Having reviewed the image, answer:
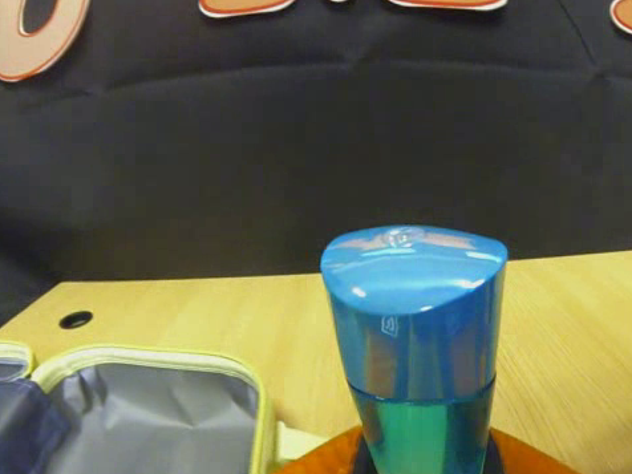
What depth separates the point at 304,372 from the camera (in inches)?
16.12

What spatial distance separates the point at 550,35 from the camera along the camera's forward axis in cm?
44.1

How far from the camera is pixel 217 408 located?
12.58 inches

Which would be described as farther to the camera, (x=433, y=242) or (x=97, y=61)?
(x=97, y=61)

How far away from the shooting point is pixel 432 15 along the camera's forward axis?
1.503ft

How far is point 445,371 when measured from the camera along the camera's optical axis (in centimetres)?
8.2

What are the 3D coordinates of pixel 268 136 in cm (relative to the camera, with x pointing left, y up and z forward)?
(6.7, 14.9, 54.6)

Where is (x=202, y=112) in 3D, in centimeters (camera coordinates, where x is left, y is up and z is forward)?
(16.0, 18.5, 53.6)

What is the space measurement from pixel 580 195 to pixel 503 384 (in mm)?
383

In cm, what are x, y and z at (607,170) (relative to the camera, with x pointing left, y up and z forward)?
(-42.9, 12.0, 52.1)

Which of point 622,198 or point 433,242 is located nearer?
point 433,242

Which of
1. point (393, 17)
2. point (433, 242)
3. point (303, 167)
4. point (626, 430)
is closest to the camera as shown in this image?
point (433, 242)

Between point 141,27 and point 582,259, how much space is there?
769 millimetres

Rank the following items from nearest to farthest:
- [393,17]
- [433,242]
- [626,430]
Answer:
1. [433,242]
2. [626,430]
3. [393,17]

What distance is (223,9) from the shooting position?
0.47 m

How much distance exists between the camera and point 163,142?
55.7cm

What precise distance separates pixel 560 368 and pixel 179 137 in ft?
1.83

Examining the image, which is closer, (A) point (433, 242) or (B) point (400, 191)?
(A) point (433, 242)

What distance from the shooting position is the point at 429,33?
0.47 metres

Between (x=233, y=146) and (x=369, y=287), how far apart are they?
51.1 centimetres

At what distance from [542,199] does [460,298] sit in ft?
1.86

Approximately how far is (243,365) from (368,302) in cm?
26.5

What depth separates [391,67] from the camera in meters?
0.49
